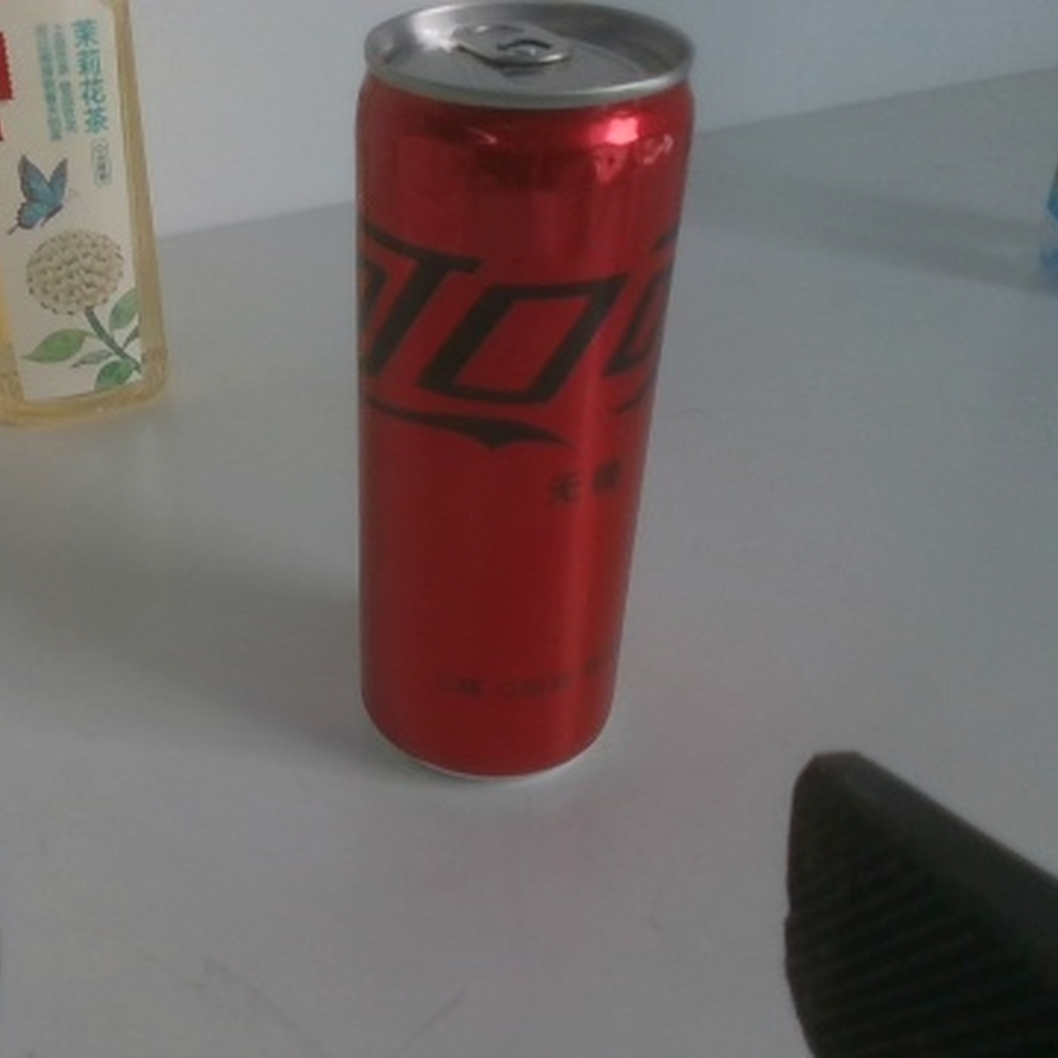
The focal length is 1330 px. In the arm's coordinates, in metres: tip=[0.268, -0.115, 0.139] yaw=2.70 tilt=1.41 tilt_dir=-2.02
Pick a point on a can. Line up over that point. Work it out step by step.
Can: pixel (521, 398)
Where the gripper would land: below the image
Error right in the image ≈ 0.025 m
Error up in the image ≈ 0.119 m
Image right, in the arm's axes = (cos(yaw), sin(yaw)) = (cos(2.70), sin(2.70)) = (-0.904, 0.427)
Image up, in the arm's axes = (-sin(yaw), cos(yaw)) = (-0.427, -0.904)
Move = error right × image right + error up × image up = 0.025 × (-0.904, 0.427) + 0.119 × (-0.427, -0.904) = (-0.073, -0.097) m
Goal = tip + move = (0.268, -0.115) + (-0.073, -0.097) = (0.195, -0.212) m
Length of the move = √((-0.073)² + (-0.097)²) = 0.121 m
Lined up before the move (within 0.02 m)? 0.121 ≥ 0.02, so no
